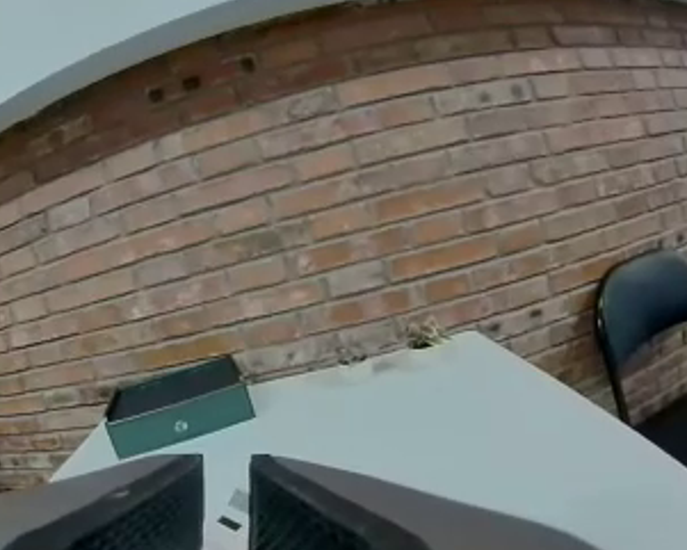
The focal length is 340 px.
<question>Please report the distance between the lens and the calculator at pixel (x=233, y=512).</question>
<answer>30.5 cm.</answer>
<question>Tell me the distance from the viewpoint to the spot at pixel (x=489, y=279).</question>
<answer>75.2 cm.</answer>
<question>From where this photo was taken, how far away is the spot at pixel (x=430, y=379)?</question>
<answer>58.0 cm.</answer>
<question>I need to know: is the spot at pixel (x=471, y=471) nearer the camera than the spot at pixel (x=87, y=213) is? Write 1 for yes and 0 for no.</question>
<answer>1</answer>
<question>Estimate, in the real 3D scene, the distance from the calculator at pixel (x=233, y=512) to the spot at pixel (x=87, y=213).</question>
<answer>64.5 cm.</answer>
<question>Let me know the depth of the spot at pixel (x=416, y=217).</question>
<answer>70.8 cm.</answer>
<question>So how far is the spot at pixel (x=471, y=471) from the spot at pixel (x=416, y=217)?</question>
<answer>47.2 cm.</answer>
